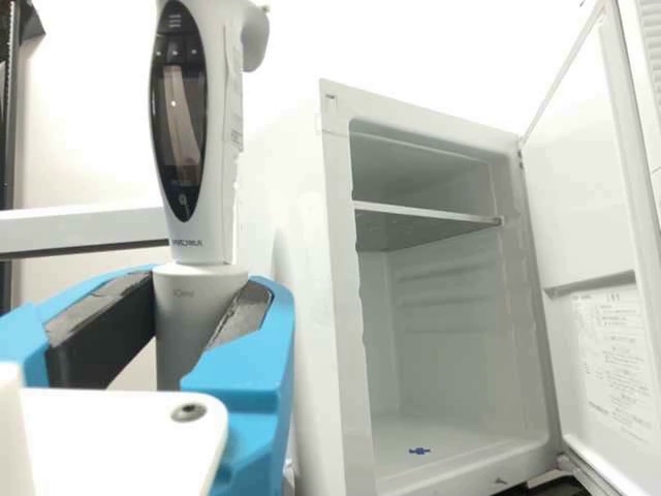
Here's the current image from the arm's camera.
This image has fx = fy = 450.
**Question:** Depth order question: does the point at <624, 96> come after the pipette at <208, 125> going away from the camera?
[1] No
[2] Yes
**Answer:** 2

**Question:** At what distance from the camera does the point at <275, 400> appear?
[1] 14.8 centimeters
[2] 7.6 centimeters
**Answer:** 2

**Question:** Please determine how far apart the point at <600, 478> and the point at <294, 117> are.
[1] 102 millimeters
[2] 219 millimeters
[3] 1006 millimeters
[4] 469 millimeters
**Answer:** 4

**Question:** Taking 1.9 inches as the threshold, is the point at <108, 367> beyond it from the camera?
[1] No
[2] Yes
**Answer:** 2

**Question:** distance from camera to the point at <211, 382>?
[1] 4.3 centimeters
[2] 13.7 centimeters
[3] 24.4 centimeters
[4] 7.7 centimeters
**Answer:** 4

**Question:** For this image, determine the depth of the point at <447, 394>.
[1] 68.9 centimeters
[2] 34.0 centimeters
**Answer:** 1

